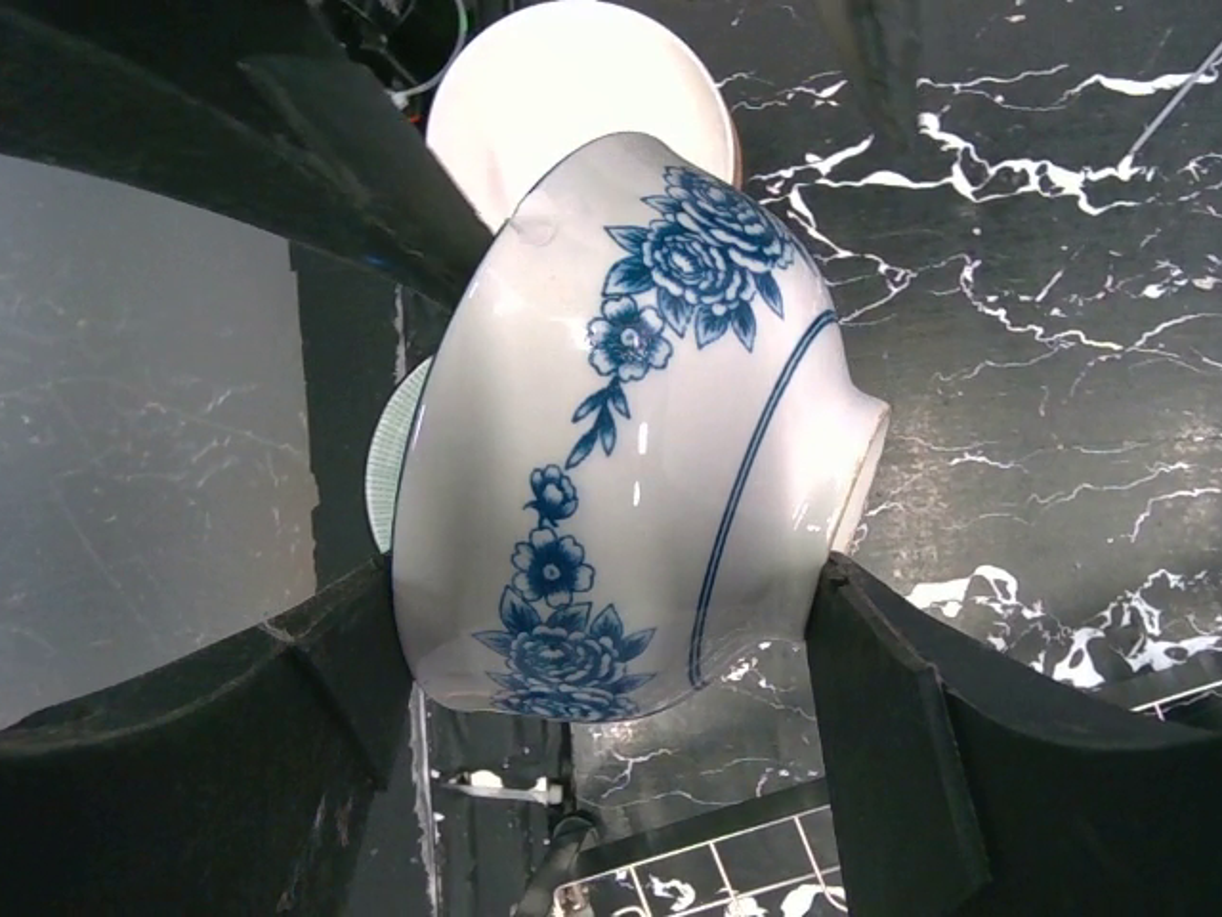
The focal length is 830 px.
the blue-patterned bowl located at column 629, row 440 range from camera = 12 cm.
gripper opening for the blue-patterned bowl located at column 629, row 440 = 7 cm.
